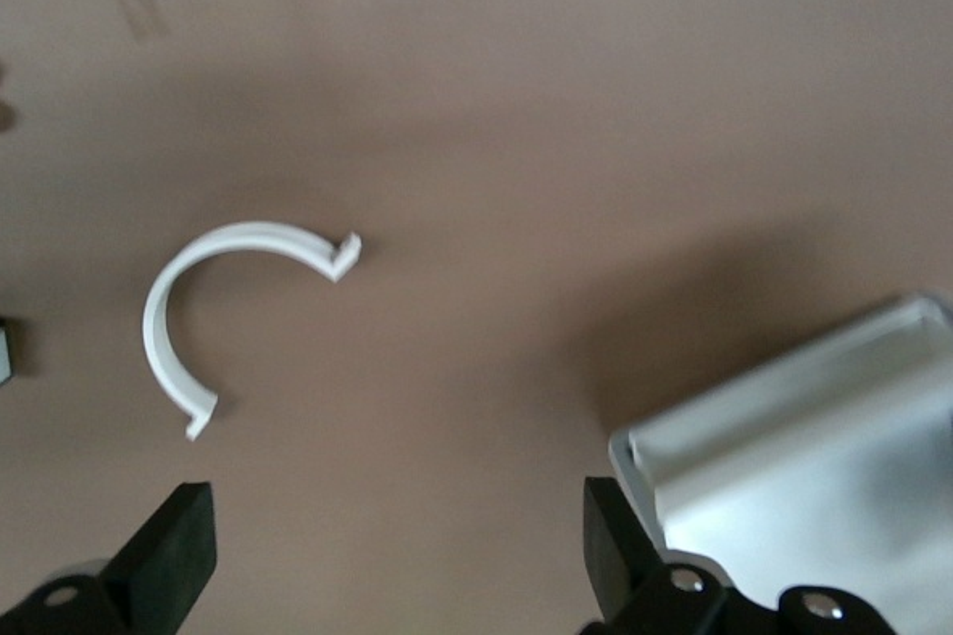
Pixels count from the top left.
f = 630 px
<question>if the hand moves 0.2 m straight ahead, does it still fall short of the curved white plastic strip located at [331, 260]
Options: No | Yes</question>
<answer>Yes</answer>
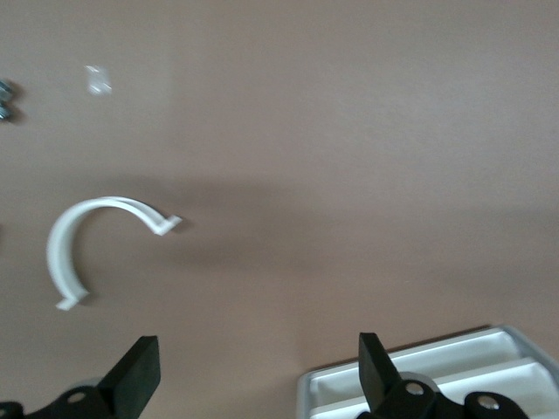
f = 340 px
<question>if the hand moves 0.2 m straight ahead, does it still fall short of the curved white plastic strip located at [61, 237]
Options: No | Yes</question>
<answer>Yes</answer>
